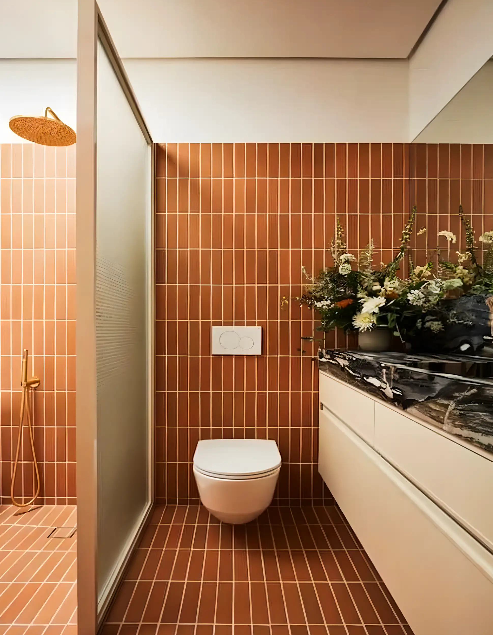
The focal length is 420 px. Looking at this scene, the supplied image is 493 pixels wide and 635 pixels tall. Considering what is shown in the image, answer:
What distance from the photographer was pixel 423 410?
1.03m

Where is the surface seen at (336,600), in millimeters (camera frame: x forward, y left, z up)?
(1502, -322, -1018)

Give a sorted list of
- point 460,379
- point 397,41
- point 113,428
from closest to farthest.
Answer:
1. point 460,379
2. point 113,428
3. point 397,41

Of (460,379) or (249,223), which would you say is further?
(249,223)

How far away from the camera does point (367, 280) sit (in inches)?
79.5

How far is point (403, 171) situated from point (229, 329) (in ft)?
4.28

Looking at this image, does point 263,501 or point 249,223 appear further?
point 249,223

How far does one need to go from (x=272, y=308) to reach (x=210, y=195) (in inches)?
27.7

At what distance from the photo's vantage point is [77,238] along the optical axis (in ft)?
4.29

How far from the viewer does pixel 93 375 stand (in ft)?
4.37

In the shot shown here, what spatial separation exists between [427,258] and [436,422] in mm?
1304

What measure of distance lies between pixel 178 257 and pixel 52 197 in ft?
2.42

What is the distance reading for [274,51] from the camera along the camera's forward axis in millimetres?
2223

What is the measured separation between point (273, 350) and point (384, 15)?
1707 mm

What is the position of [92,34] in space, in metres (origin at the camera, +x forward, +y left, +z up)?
(1.30, 0.48, 0.88)

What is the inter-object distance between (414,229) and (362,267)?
0.34 meters

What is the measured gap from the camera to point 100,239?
1425 mm

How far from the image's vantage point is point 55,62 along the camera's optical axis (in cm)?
229

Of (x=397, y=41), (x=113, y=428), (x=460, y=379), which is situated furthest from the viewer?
(x=397, y=41)

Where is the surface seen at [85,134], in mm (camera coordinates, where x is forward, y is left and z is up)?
(1304, 501, 569)

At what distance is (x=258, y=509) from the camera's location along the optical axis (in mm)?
1719

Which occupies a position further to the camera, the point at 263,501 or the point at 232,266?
the point at 232,266

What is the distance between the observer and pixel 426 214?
2.12m
